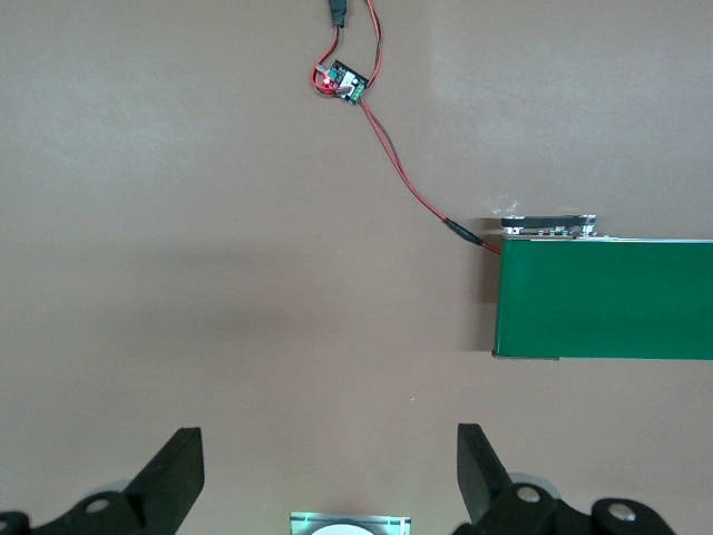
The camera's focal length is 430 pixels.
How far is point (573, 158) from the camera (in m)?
0.551
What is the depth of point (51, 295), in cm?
63.0
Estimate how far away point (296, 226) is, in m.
0.589
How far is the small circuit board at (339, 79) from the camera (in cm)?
52.7
